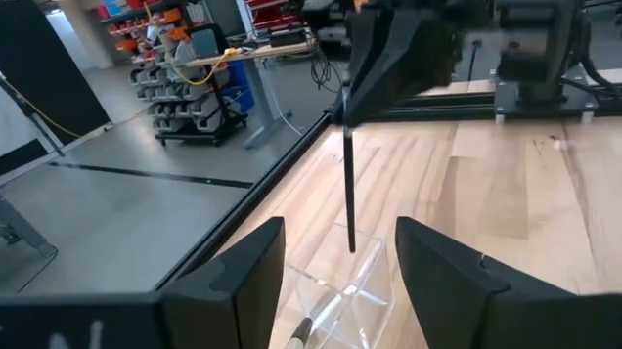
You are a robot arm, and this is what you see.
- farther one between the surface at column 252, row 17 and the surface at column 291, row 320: The surface at column 252, row 17
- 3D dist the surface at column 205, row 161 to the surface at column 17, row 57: 266 cm
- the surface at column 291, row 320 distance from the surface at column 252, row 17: 499 cm
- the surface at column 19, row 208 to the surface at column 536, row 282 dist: 401 cm
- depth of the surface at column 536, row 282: 6 cm
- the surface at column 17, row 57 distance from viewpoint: 348 cm
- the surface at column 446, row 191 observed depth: 40 cm
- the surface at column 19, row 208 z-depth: 295 cm
